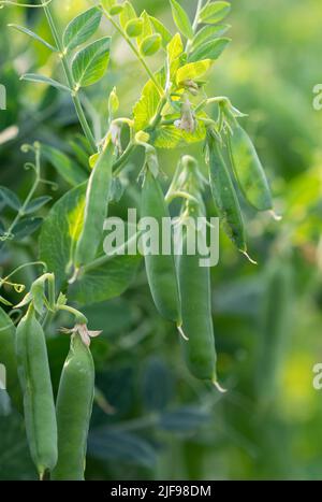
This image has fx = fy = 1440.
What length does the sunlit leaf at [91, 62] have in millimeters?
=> 26
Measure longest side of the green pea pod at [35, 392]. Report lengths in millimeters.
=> 70
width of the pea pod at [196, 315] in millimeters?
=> 13
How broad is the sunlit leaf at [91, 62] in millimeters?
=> 15
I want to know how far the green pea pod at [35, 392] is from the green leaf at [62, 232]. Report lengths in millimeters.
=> 106
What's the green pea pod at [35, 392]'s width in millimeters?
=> 12
